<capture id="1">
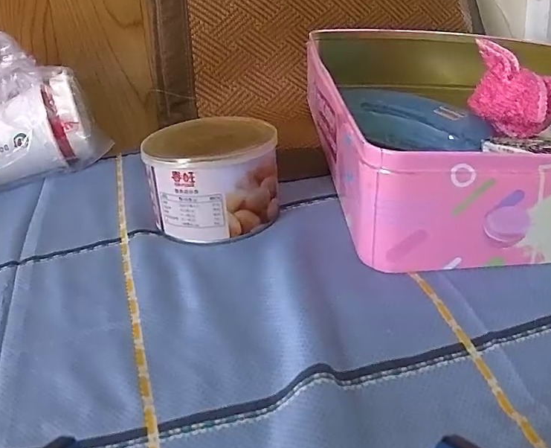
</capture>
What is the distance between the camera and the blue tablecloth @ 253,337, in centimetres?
Approximately 25.0 cm
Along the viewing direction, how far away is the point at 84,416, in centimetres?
Approximately 21.2 cm
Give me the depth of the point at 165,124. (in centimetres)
Approximately 51.4 cm
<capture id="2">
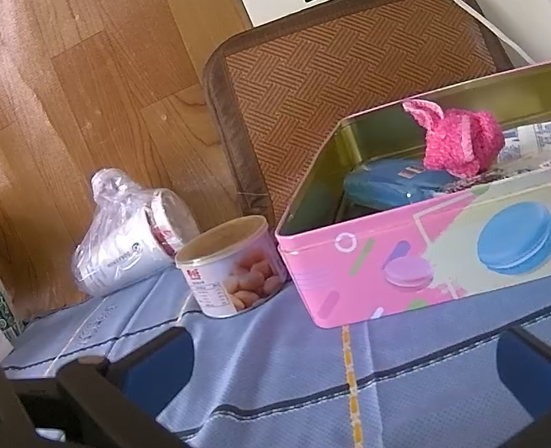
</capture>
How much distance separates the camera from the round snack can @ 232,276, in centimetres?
Approximately 38.2 cm
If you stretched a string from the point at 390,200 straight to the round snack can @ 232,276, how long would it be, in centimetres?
Approximately 13.8 cm
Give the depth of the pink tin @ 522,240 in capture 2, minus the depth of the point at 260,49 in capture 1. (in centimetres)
-26.3 cm
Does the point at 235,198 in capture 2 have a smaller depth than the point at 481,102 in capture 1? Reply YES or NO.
NO
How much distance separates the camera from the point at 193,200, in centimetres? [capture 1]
Approximately 31.4 cm
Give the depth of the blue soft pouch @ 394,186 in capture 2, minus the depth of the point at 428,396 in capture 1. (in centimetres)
16.5 cm
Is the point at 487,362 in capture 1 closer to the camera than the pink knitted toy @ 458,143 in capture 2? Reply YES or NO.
YES
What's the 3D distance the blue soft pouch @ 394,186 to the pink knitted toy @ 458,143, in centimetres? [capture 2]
Approximately 7.4 cm
